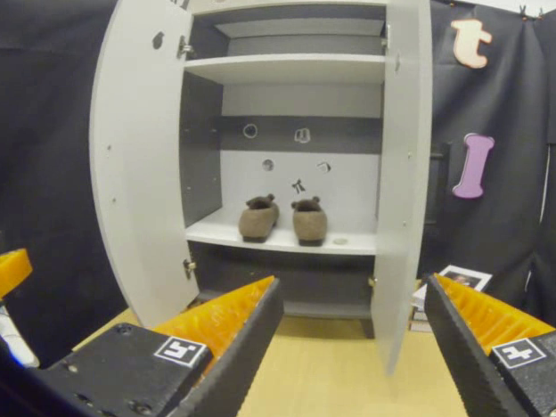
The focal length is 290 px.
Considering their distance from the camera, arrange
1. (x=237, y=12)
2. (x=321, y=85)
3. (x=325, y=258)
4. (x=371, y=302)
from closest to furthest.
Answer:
1. (x=237, y=12)
2. (x=371, y=302)
3. (x=321, y=85)
4. (x=325, y=258)

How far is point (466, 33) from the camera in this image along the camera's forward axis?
0.797 meters

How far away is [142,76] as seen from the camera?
1.405ft

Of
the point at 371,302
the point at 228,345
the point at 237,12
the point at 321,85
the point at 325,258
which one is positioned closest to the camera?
the point at 228,345

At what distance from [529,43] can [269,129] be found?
4.080ft

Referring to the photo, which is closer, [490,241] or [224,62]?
[224,62]

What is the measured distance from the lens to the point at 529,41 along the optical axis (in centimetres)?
66.5

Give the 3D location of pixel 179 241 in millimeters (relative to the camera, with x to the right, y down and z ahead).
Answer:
(-238, 92, 650)

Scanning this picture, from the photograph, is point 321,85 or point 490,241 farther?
point 490,241

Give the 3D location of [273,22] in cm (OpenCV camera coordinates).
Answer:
(-4.5, -53.9, 59.9)

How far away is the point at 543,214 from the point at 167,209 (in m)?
1.387

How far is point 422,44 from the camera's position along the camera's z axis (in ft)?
0.800

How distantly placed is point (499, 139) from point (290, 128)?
0.863 m

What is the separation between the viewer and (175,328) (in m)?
0.103

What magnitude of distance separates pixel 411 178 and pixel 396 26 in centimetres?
31.8

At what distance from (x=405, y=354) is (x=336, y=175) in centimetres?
61.3

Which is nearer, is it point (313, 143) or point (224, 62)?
point (224, 62)

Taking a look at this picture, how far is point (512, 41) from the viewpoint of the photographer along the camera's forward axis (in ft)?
2.340

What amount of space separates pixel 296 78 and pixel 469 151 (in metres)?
0.768

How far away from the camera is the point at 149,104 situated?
1.563 ft

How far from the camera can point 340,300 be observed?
0.690 m

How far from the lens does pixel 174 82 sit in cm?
53.4

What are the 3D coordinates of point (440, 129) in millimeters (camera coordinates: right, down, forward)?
(634, -348, 949)
